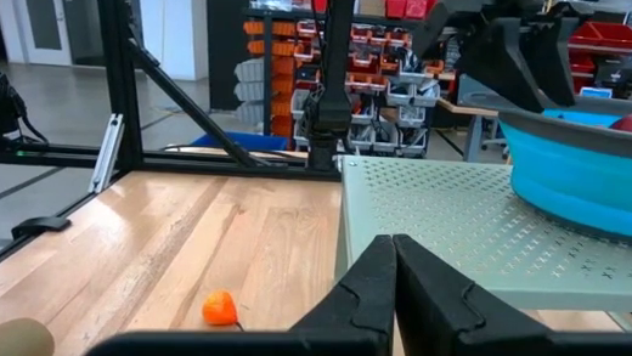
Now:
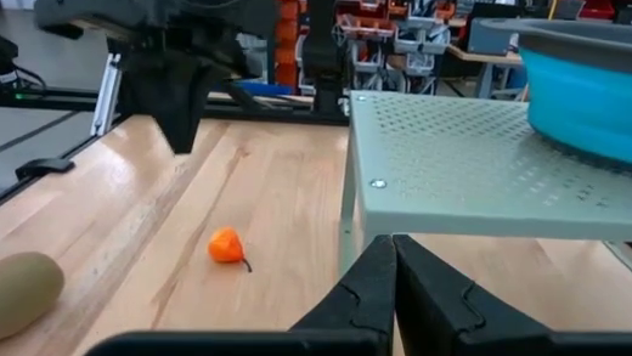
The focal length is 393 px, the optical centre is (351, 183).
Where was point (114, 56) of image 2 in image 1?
[117, 116]
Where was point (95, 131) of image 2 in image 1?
[93, 188]
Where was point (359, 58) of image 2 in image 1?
[353, 111]
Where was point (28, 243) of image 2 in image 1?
[20, 306]
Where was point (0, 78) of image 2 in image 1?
[4, 136]
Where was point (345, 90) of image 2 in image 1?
[339, 146]
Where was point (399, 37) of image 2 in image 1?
[391, 91]
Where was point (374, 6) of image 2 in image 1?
[367, 62]
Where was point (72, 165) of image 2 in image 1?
[68, 224]
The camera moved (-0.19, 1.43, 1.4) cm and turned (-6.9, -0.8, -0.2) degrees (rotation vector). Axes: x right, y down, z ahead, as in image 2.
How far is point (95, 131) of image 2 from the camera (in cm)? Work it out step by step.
Same point in image 1: (93, 188)
Lens distortion: small
Corrected for the turn = (93, 188) rotated by (6.9, 0.8, 0.2) degrees = (99, 140)
Shift in y = 140 - 131 = 9 px, too small to triangulate
Depth: about 63.2 cm
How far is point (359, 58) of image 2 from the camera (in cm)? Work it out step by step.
Same point in image 1: (353, 111)
Lens distortion: small
Corrected for the turn = (353, 111) rotated by (6.9, 0.8, 0.2) degrees = (359, 61)
Shift in y = 61 - 58 = 3 px, too small to triangulate
Depth: about 236.0 cm
